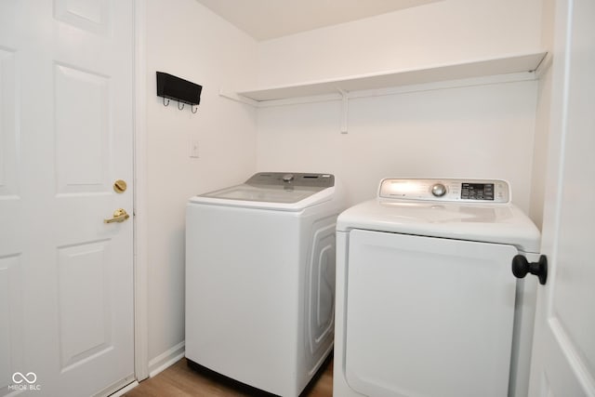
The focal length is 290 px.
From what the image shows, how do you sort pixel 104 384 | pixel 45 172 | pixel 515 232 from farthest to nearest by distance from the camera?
pixel 104 384 → pixel 45 172 → pixel 515 232

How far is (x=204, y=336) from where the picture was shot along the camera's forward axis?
168 centimetres

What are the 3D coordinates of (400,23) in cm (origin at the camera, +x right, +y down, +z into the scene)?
(70, -120, 200)

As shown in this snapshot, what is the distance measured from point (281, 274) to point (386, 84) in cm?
143

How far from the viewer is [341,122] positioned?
7.26ft

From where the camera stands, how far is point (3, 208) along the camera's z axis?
1.14 meters

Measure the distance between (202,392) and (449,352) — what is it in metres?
1.29

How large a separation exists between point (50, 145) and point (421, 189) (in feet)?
5.98

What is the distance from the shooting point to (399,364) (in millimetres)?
1178

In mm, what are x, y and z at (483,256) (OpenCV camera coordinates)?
(645, 200, 1013)

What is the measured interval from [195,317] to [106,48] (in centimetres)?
149

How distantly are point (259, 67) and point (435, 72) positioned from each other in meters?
1.48

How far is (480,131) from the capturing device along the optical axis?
1806 mm

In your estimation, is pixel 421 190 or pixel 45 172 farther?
pixel 421 190

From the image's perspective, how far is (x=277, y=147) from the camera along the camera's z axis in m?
2.50

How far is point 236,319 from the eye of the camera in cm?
156

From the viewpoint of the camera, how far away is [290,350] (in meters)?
1.44

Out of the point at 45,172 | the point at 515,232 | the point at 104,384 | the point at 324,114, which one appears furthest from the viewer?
the point at 324,114

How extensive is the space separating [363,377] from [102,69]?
73.7 inches

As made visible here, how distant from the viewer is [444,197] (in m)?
1.58

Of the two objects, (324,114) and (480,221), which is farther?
(324,114)

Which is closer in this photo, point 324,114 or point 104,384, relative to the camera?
point 104,384

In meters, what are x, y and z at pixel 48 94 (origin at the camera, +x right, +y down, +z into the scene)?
(-1.06, -0.45, 1.25)
